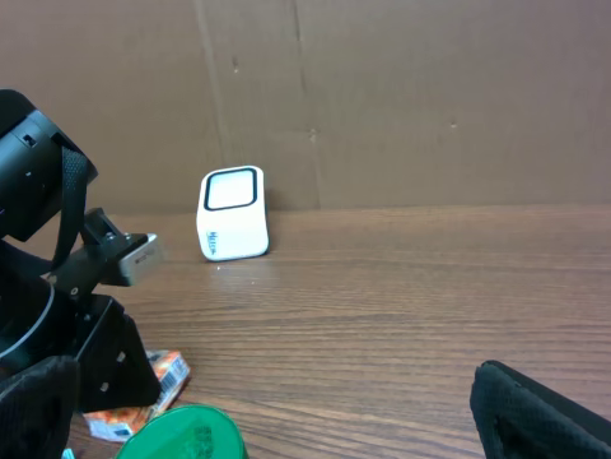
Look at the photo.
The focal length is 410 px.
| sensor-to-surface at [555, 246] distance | 47.5 cm |
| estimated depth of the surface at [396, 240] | 53.5 cm |
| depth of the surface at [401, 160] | 59.2 cm |
